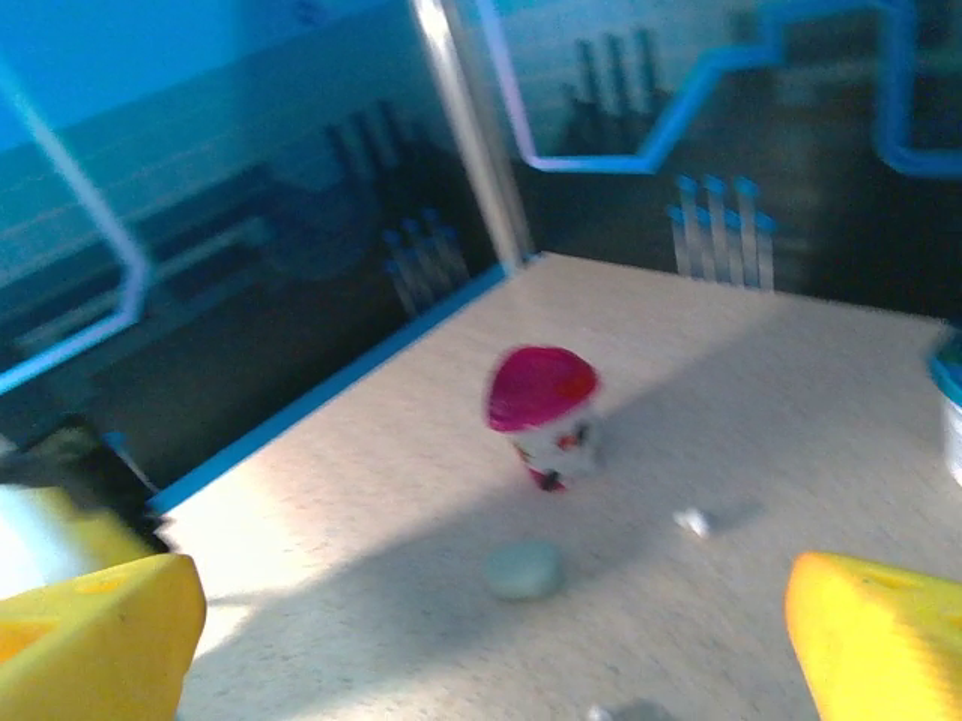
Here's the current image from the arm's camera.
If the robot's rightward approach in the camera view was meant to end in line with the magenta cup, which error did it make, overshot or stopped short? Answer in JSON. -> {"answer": "stopped short"}
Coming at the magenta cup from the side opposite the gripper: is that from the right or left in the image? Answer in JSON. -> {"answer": "right"}
